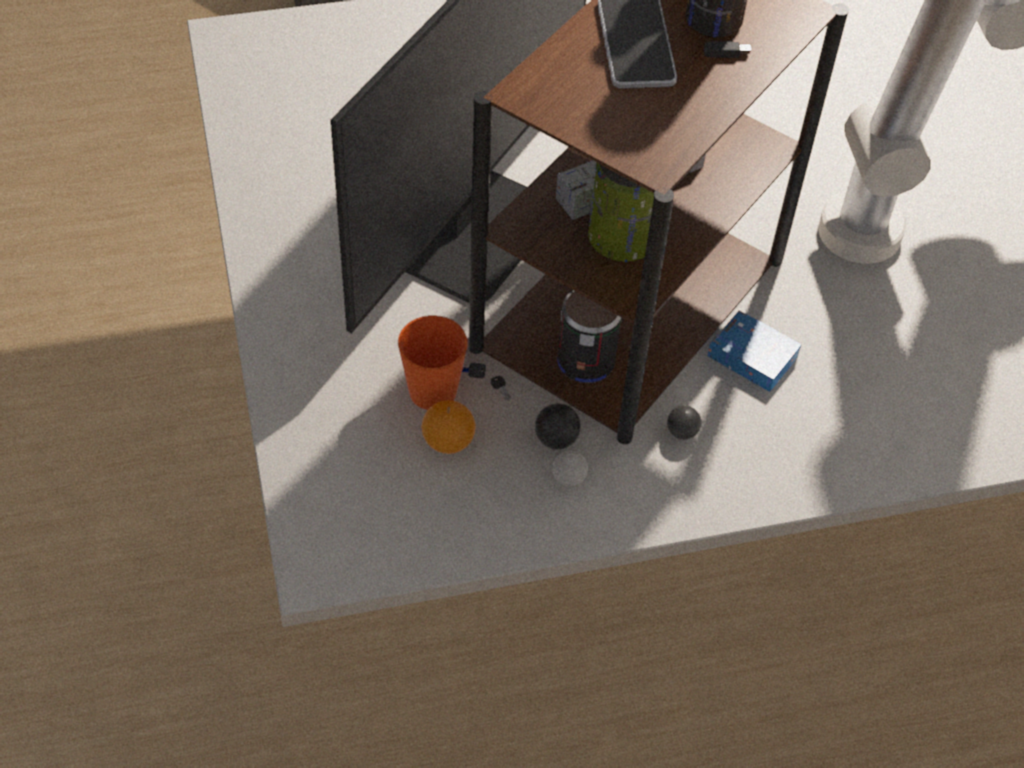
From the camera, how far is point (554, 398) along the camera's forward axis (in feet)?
6.492

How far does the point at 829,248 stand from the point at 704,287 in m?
0.192

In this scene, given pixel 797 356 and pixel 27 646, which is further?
pixel 27 646

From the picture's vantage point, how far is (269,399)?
77.24 inches

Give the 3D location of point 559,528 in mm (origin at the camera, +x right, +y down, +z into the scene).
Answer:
(57, 172, 1864)

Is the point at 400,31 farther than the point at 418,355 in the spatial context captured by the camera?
Yes

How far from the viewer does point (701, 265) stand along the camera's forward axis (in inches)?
83.23

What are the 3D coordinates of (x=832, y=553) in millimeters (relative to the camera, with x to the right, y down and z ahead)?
(581, 307, 2838)

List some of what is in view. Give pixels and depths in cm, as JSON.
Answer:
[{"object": "can", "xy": [587, 339], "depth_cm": 191.2}]

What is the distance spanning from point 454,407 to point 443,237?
324 mm

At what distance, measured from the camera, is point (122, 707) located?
2609 mm

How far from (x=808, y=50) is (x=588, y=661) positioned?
107.9cm

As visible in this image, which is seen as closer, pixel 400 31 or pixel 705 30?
pixel 705 30

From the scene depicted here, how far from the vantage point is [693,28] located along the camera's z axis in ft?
5.720

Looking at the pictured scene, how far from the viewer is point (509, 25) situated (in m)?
1.931

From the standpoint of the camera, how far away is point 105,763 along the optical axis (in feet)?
8.365

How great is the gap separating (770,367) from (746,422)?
0.079 m

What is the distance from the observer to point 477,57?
6.193 feet
